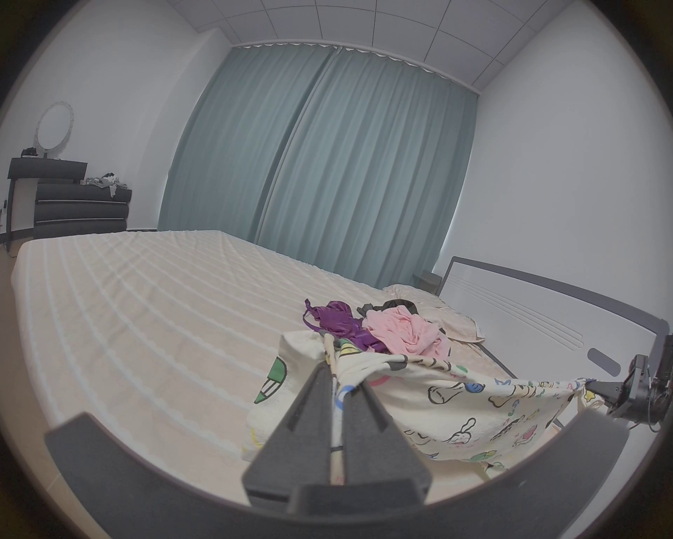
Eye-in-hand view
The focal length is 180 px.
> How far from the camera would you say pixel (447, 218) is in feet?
5.2ft
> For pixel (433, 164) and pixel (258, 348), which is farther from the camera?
pixel (433, 164)
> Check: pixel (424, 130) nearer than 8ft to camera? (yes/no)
yes
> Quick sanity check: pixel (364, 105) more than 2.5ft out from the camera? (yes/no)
yes
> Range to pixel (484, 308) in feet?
2.7ft
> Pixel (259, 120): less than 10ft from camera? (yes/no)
yes
